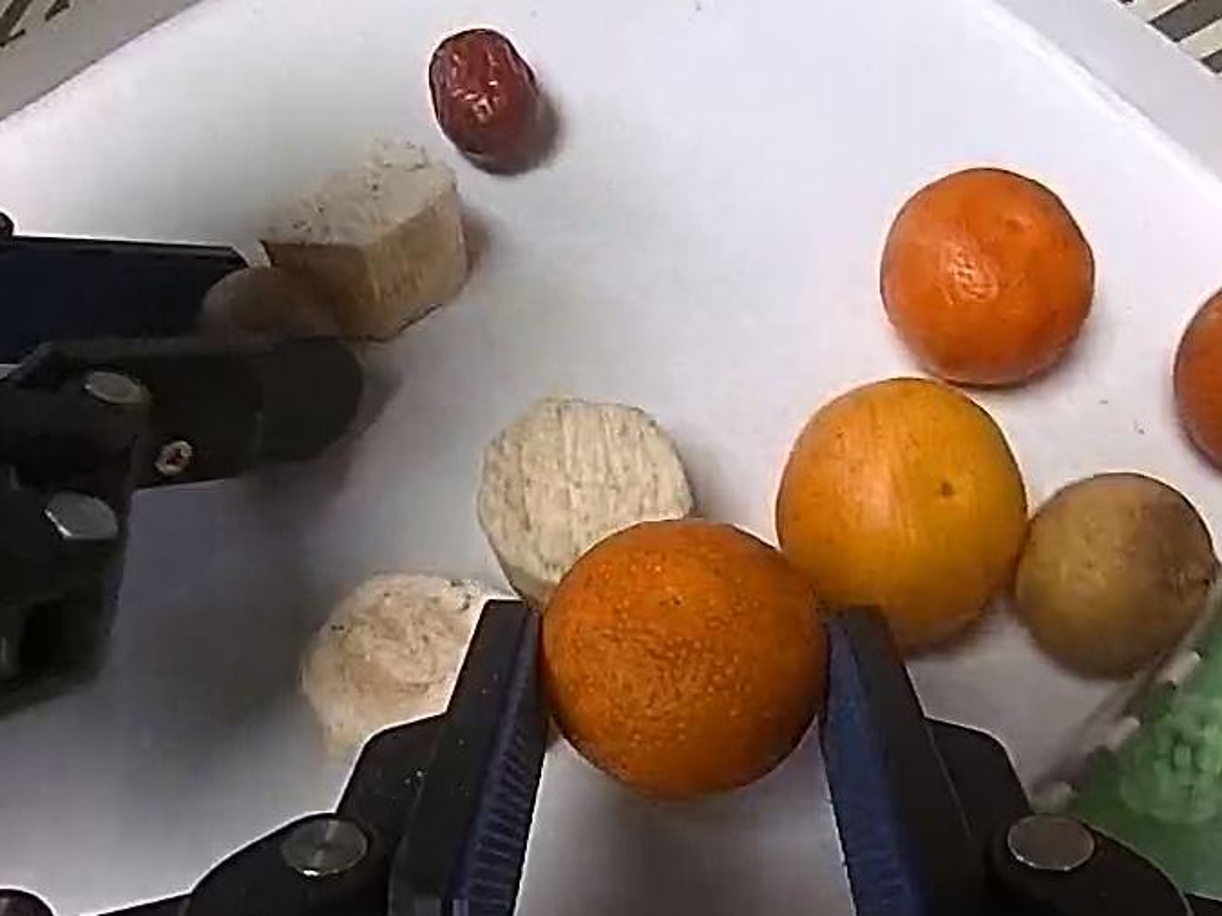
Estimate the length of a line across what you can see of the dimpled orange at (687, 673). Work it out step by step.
Real size ≈ 3.0 cm
Endpoints: (673, 517), (699, 798)
Size in pixels = √((699 - 673)² + (798 - 517)²) = 282 px
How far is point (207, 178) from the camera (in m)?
0.196
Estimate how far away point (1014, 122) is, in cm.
20.0
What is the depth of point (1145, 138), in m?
0.198
